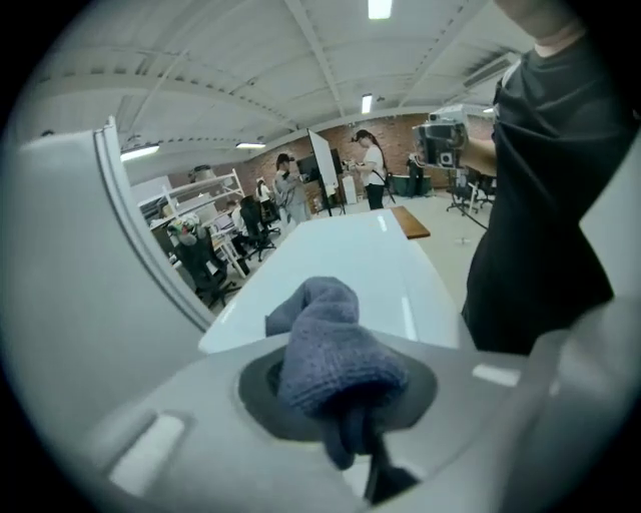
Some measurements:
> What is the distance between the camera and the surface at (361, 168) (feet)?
5.8 ft
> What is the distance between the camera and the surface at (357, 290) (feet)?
0.6 ft
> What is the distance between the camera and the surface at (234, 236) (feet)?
8.8 ft
